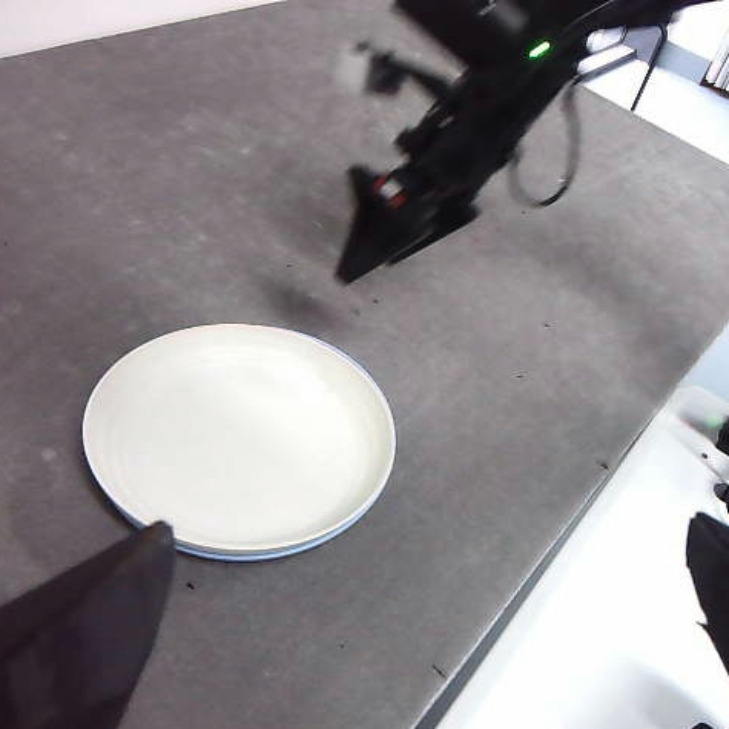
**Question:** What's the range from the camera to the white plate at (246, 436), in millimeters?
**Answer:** 505

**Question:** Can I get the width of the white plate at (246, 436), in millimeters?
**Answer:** 209

